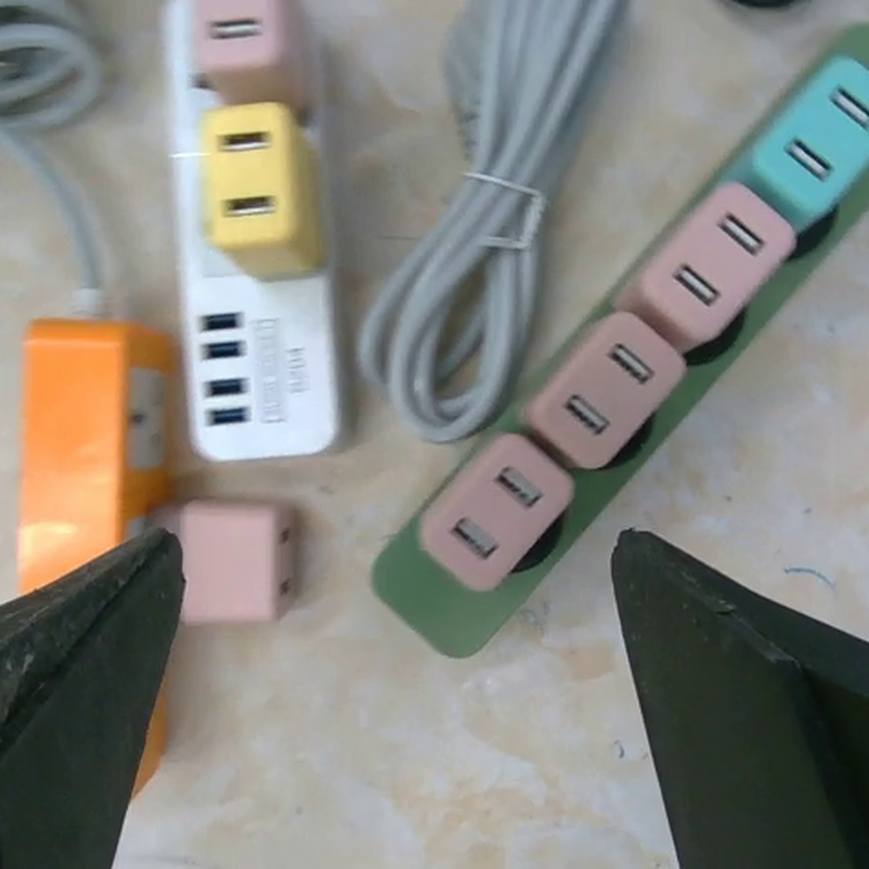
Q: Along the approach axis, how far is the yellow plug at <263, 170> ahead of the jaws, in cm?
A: Around 11.3 cm
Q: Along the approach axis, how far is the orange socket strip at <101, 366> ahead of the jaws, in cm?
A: Around 9.3 cm
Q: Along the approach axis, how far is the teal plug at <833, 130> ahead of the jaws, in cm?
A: Around 11.5 cm
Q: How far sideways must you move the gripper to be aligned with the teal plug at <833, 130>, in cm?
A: Right: 11.3 cm
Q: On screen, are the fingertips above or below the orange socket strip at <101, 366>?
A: Below
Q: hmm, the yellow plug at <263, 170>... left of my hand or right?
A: Left
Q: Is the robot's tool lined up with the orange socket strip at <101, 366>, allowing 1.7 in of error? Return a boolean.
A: False
